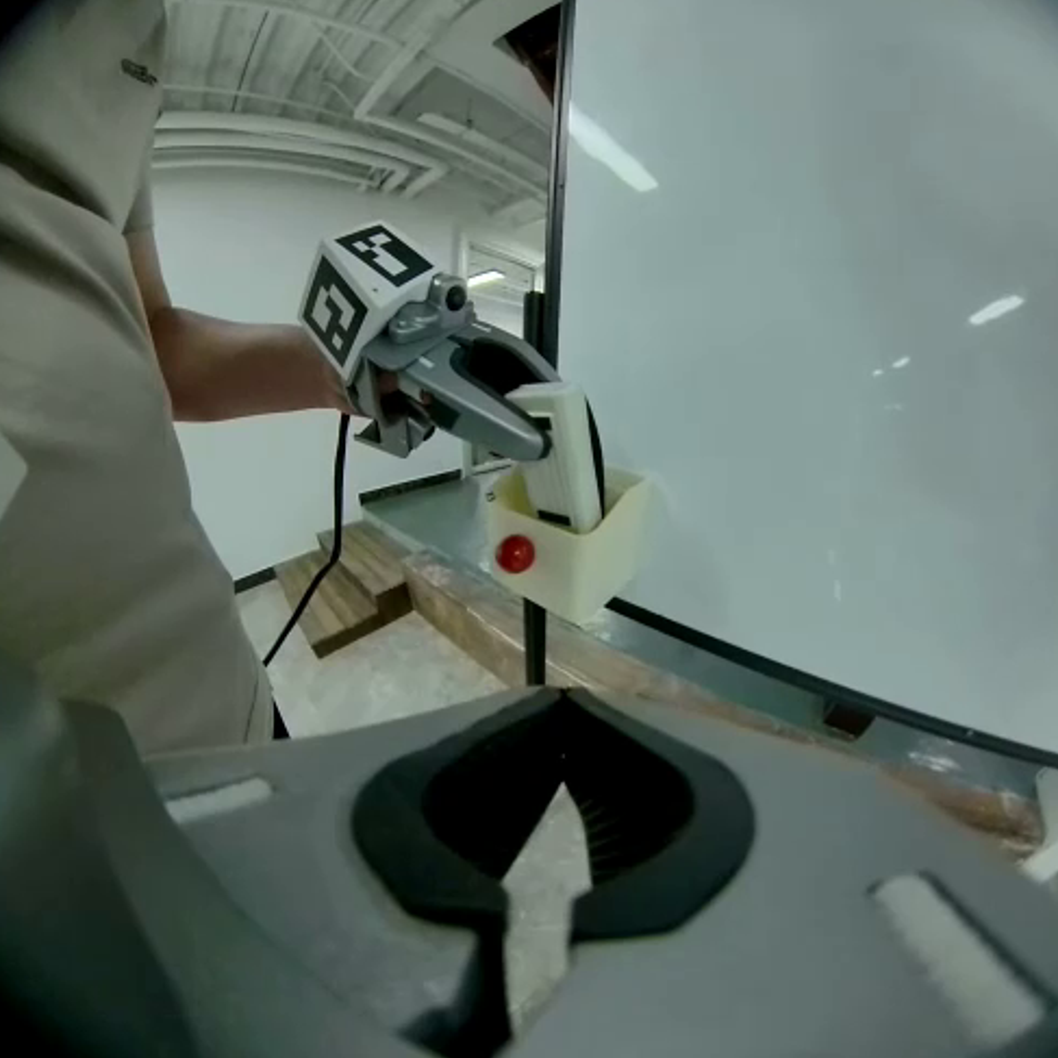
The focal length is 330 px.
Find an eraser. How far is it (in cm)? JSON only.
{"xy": [568, 476], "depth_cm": 21.1}
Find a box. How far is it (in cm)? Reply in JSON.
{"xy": [602, 555], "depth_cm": 24.4}
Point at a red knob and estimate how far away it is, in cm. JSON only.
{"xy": [515, 555], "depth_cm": 24.3}
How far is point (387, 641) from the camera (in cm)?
133.3
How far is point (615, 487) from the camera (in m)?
0.278
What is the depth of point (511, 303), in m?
2.922
